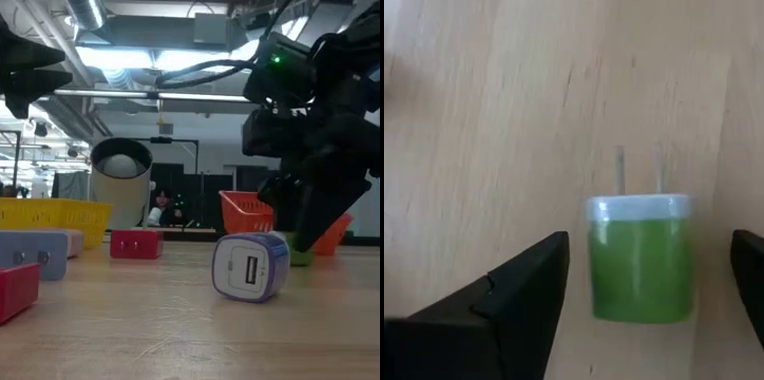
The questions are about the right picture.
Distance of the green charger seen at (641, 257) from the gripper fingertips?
From the end effector fingertips to the green charger seen at (641, 257) it is 0.6in.
